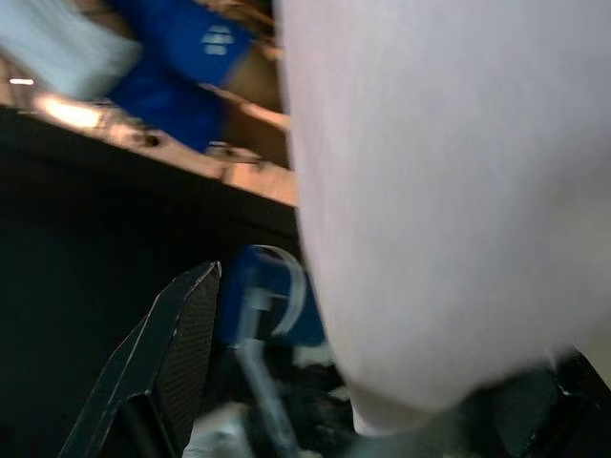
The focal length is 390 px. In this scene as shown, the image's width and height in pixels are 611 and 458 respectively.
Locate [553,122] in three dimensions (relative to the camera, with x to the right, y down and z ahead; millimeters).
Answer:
(38, -15, 59)

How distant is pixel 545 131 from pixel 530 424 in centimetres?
5.4

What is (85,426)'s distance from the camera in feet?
0.204

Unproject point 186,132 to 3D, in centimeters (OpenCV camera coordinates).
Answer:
(-27.4, -21.7, 92.4)

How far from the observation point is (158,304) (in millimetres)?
84

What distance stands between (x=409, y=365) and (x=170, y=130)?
3.054ft

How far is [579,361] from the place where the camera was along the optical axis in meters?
0.067

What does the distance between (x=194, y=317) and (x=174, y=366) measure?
14mm

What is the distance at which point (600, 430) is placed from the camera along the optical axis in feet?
0.219

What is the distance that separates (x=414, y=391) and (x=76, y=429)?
0.192 feet

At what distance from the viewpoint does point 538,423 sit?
0.071 meters

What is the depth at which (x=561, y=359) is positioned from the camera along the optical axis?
69 millimetres

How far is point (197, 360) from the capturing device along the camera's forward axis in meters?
0.087

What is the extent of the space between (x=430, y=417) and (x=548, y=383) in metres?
0.023

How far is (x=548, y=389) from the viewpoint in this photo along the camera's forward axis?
68 mm

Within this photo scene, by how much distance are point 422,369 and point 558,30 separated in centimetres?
5.9

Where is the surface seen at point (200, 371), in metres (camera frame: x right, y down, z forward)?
(-0.023, 0.034, 0.090)

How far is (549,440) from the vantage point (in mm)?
69
